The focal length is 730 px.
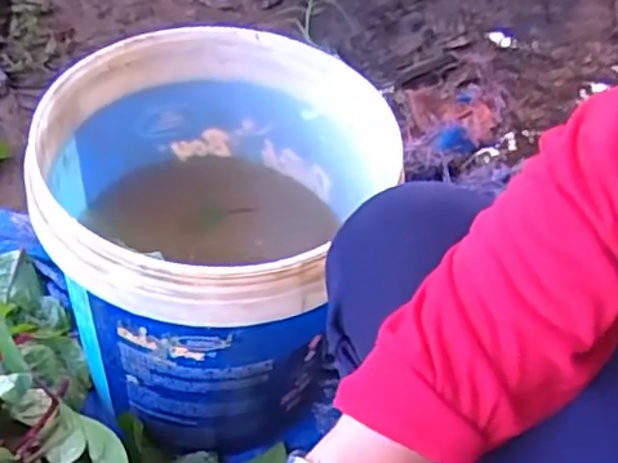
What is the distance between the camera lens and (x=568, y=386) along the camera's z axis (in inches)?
15.84

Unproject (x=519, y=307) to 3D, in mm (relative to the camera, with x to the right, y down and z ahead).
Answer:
(98, 37, 365)

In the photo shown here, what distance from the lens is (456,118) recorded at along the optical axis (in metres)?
1.150

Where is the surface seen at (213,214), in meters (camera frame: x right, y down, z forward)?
(-0.101, -0.017, 0.762)

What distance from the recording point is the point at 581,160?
1.208 ft

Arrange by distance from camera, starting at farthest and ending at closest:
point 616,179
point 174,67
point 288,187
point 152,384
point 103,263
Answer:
point 288,187
point 174,67
point 152,384
point 103,263
point 616,179

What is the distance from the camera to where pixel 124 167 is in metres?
0.743

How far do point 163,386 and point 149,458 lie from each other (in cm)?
11.3

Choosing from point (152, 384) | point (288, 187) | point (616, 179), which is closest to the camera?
point (616, 179)

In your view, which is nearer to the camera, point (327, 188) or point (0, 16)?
point (327, 188)

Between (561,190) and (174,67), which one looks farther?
(174,67)

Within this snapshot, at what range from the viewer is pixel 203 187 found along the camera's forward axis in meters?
0.769

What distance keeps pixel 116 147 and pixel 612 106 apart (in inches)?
19.32

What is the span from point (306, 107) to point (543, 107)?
590 mm

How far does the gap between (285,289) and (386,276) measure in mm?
79

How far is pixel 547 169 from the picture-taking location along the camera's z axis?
380mm

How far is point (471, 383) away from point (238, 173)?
45.1 cm

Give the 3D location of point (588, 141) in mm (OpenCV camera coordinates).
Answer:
(129, -41, 370)

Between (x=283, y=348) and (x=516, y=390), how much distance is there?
259mm

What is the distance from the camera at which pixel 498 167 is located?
1.058m

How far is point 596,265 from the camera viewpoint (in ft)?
1.206

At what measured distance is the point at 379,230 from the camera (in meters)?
0.477
